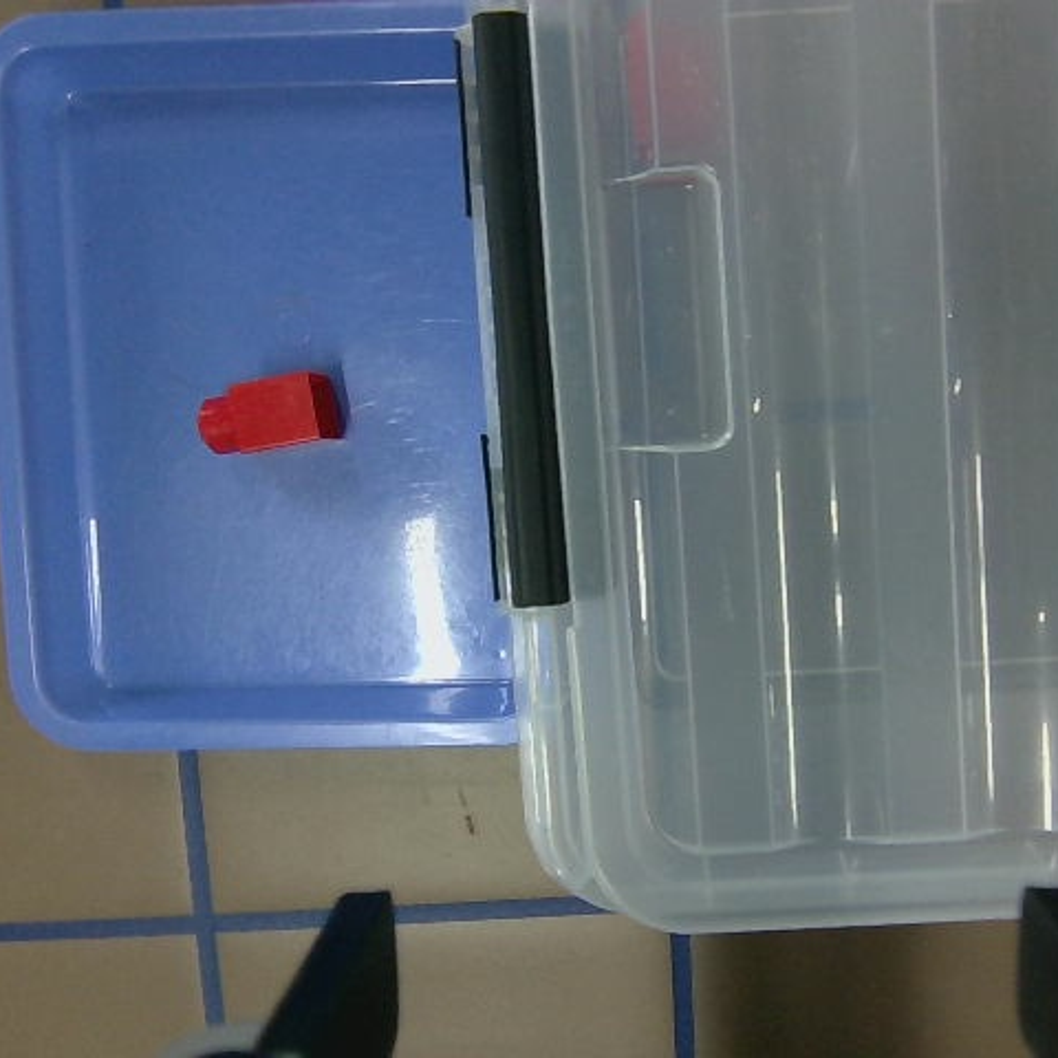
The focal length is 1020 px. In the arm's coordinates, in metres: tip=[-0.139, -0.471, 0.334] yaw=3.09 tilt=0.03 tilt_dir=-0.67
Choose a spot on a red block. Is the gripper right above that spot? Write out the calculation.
Red block: pixel (287, 408)
Spot straight below the gripper: (676, 590)
Gap right in the image ≈ -0.174 m
Gap up in the image ≈ 0.087 m
Image right, in the arm's axes = (cos(yaw), sin(yaw)) = (cos(3.09), sin(3.09)) = (-0.999, 0.052)
Image up, in the arm's axes = (-sin(yaw), cos(yaw)) = (-0.052, -0.999)
Move = gap right · image right + gap up · image up = -0.174 · (-0.999, 0.052) + 0.087 · (-0.052, -0.999) = (0.169, -0.096) m
Goal = tip + move = (-0.139, -0.471) + (0.169, -0.096) = (0.030, -0.567) m
Distance to move = √(0.169² + (-0.096)²) = 0.194 m
Lined up (within 0.02 m)? 0.194 ≥ 0.02, so no
